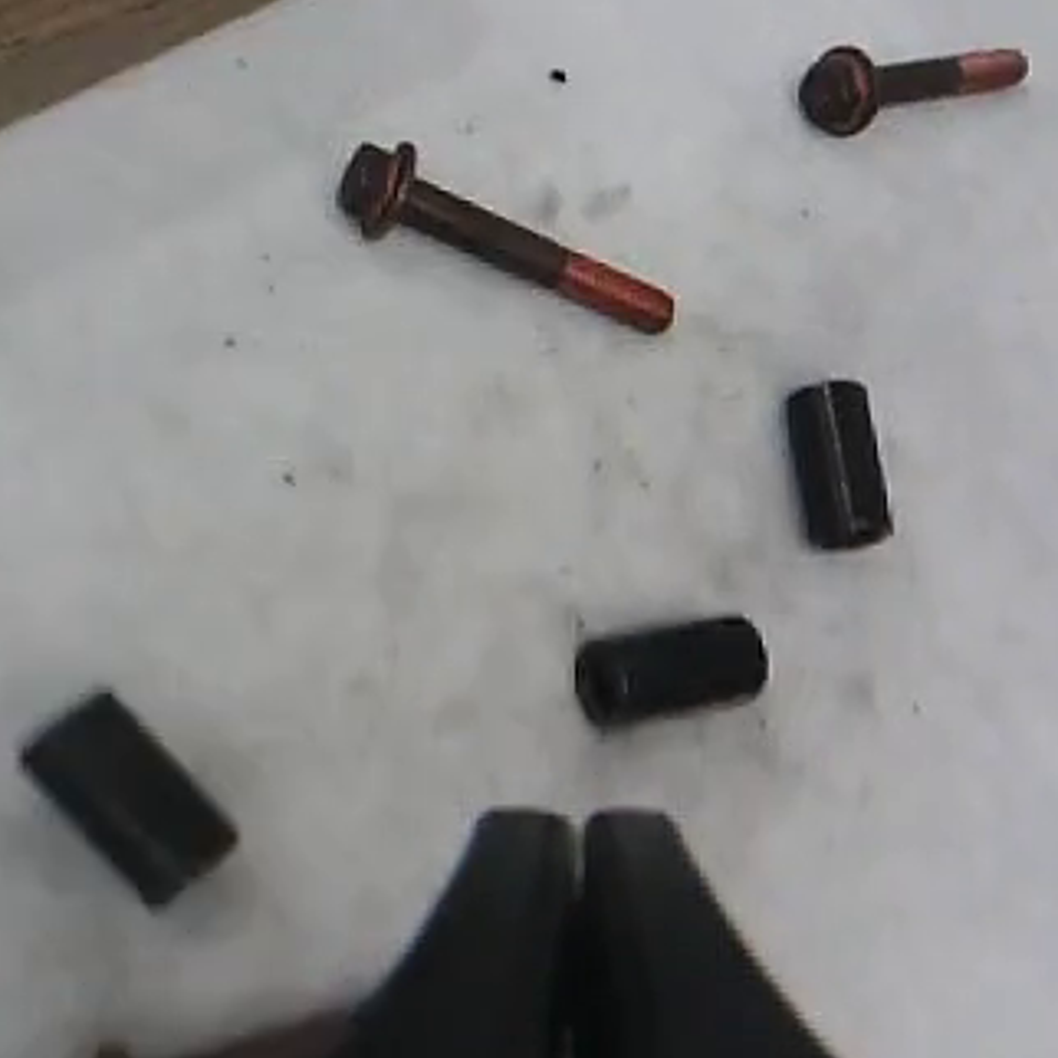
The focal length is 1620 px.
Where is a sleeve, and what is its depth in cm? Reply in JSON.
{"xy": [675, 671], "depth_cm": 30.2}
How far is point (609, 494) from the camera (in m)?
0.33
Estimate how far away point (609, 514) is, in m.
0.32
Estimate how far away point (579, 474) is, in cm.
32.4
